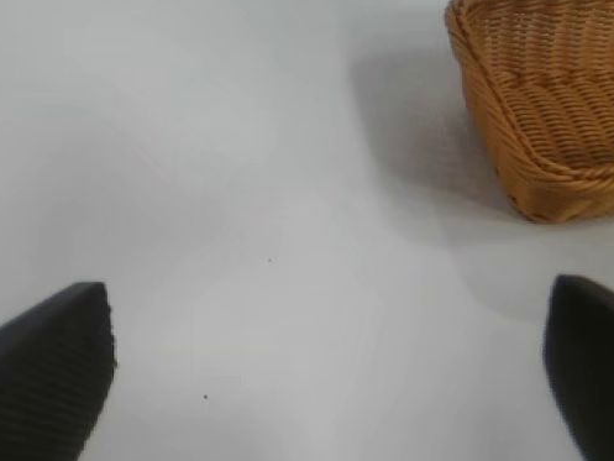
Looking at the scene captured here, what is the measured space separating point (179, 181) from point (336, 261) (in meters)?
0.133

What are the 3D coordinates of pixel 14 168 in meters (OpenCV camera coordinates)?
(-0.212, -0.045, 0.475)

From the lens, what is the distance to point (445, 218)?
17.71 inches

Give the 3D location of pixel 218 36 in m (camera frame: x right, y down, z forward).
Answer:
(-0.079, -0.173, 0.565)

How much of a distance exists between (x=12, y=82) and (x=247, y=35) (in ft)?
0.647

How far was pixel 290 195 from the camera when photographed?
46.1 cm

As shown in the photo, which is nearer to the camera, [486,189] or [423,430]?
[423,430]

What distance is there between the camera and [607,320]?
101 millimetres

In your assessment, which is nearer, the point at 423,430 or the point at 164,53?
the point at 423,430

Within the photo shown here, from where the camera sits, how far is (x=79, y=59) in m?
0.544

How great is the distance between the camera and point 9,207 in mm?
456

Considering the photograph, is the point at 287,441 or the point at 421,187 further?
the point at 421,187

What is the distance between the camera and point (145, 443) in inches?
14.24

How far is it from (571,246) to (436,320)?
0.377ft

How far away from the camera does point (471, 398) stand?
1.227 feet

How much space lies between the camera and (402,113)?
51.1 centimetres

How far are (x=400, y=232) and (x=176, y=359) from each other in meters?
0.169

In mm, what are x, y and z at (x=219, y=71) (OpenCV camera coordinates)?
(-74, -135, 539)

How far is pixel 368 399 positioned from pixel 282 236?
0.126m

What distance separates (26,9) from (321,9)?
0.877ft

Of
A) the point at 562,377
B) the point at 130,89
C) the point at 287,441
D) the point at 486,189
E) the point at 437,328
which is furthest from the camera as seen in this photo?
the point at 130,89

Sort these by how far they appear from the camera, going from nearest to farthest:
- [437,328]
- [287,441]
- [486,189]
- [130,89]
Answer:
[287,441] < [437,328] < [486,189] < [130,89]

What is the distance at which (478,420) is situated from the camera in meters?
0.366
